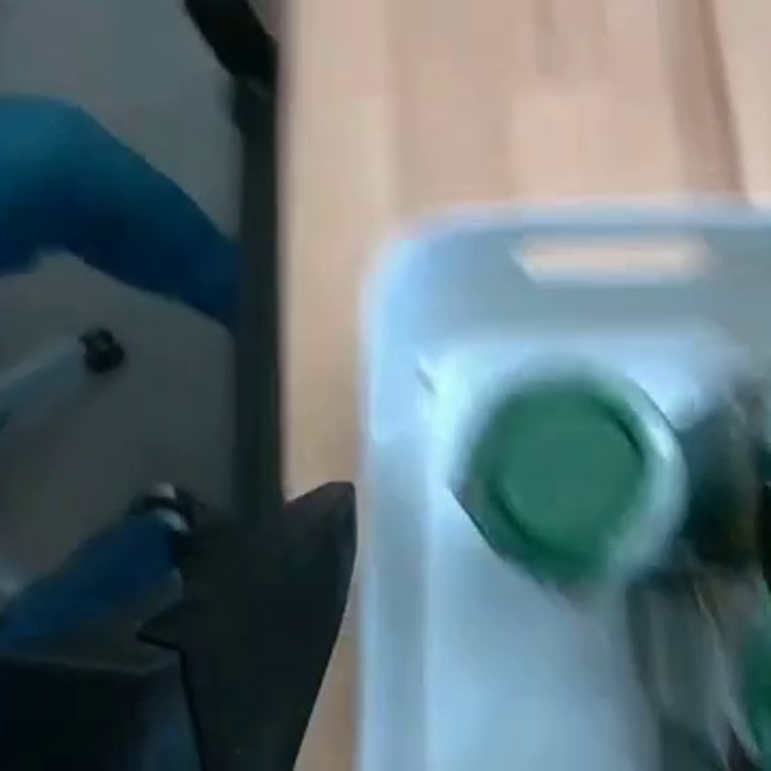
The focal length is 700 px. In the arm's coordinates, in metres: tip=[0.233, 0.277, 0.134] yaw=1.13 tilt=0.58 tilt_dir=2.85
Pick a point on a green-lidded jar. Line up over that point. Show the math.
Green-lidded jar: pixel (570, 480)
Where the gripper would land: (558, 512)
Error right in the picture ≈ 0.001 m
Error up in the picture ≈ 0.006 m
Picture right, in the arm's axes = (cos(yaw), sin(yaw)) = (cos(1.13), sin(1.13)) = (0.427, 0.904)
Picture up, in the arm's axes = (-sin(yaw), cos(yaw)) = (-0.904, 0.427)
Move = error right × picture right + error up × picture up = 0.001 × (0.427, 0.904) + 0.006 × (-0.904, 0.427) = (-0.005, 0.003) m
Target = tip + move = (0.233, 0.277) + (-0.005, 0.003) = (0.228, 0.280) m
Length of the move = √((-0.005)² + 0.003²) = 0.006 m
Lined up before the move (within 0.02 m)? 0.006 < 0.02, so yes
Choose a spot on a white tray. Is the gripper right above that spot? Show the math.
White tray: pixel (500, 692)
Where the gripper would land: (558, 512)
Error right in the picture ≈ -0.021 m
Error up in the picture ≈ -0.055 m
Picture right, in the arm's axes = (cos(yaw), sin(yaw)) = (cos(1.13), sin(1.13)) = (0.427, 0.904)
Picture up, in the arm's axes = (-sin(yaw), cos(yaw)) = (-0.904, 0.427)
Move = error right × picture right + error up × picture up = -0.021 × (0.427, 0.904) + (-0.055) × (-0.904, 0.427) = (0.041, -0.042) m
Target = tip + move = (0.233, 0.277) + (0.041, -0.042) = (0.274, 0.235) m
Length of the move = √(0.041² + (-0.042)²) = 0.059 m
Lined up (within 0.02 m)? 0.059 ≥ 0.02, so no
